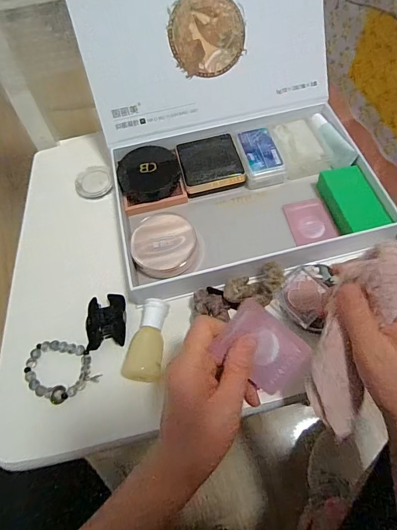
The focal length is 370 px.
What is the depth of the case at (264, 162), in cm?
45.7
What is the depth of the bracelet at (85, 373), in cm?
35.5
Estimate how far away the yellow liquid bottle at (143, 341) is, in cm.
35.5
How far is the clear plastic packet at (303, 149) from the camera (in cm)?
46.9
